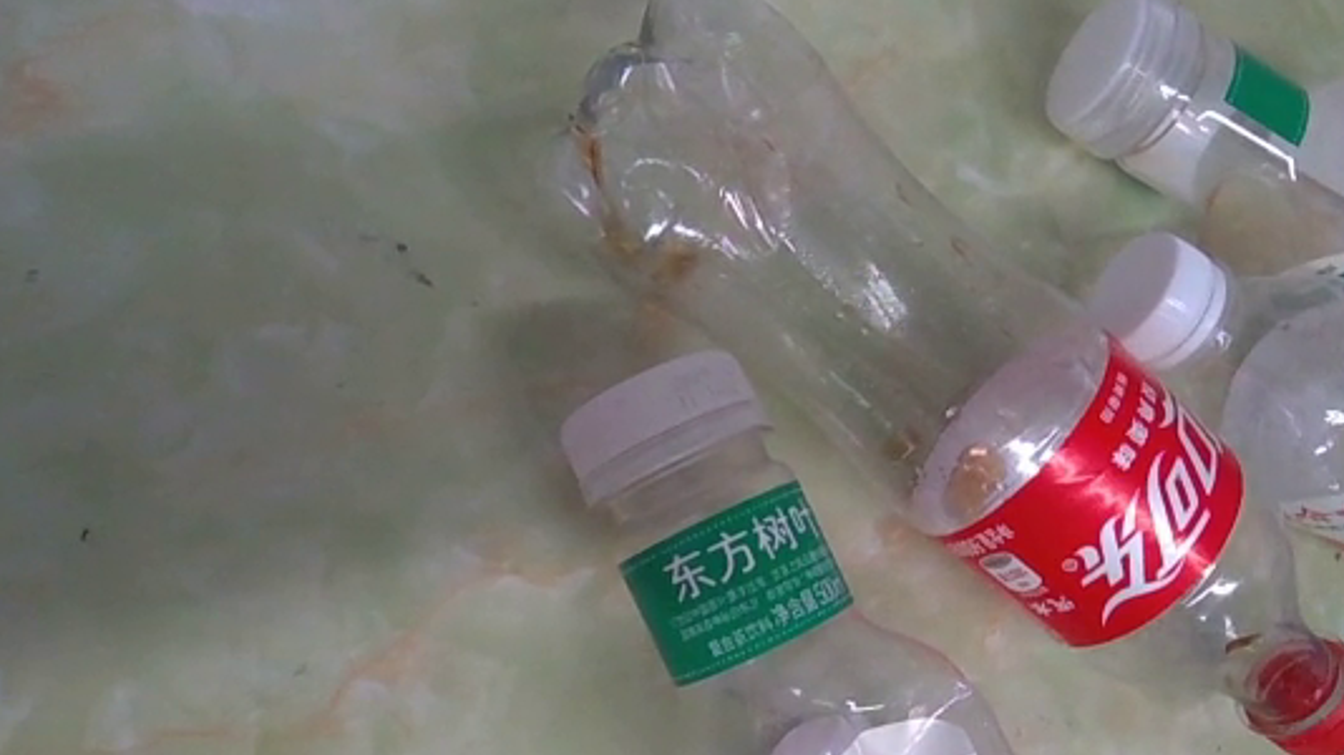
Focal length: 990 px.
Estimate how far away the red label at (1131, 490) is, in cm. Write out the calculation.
Actual span ~ 5.5 cm
Edge pixels: (1032, 610), (1192, 419)
Apparent span = sqrt((1192 - 1032)**2 + (610 - 419)**2) = 249 px
Depth = focal length * actual span / apparent span = 990 * 5.5 / 249 = 21.9 cm
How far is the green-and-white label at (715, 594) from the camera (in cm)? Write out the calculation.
Actual span ~ 3.8 cm
Edge pixels: (649, 626), (824, 543)
Apparent span = sqrt((824 - 649)**2 + (626 - 543)**2) = 194 px
Depth = focal length * actual span / apparent span = 990 * 3.8 / 194 = 19.4 cm
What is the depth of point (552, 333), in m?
0.217
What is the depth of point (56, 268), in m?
0.178
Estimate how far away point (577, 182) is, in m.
0.200
